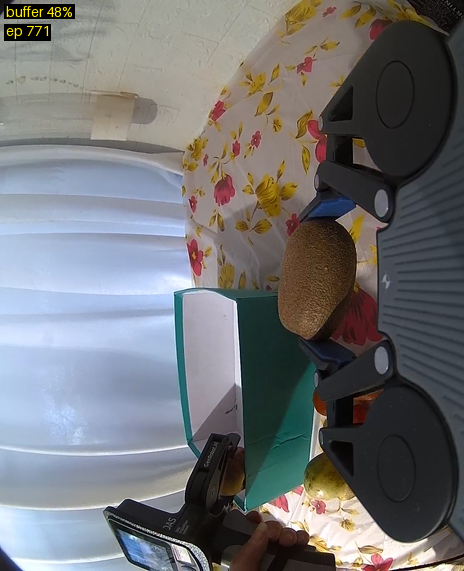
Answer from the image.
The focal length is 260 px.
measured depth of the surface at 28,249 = 42.0 cm.
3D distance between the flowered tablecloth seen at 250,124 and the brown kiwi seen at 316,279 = 40.8 cm.
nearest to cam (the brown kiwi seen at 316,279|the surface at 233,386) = The brown kiwi seen at 316,279.
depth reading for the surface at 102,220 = 52.3 cm.
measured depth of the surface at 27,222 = 42.2 cm.
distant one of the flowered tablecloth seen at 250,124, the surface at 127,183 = The surface at 127,183.
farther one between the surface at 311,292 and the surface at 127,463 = The surface at 127,463.
